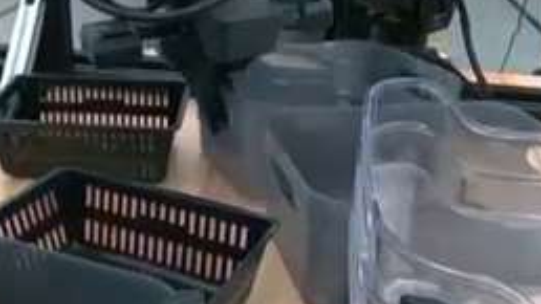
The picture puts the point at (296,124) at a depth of 0.48 m.
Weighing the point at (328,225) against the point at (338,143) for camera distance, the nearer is the point at (328,225).
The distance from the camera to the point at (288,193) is 0.42 m.
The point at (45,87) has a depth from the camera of 0.61 m.
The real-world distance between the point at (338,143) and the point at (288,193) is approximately 0.10 m.
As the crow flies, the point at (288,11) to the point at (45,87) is 0.27 m.
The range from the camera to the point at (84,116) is 0.61 m.
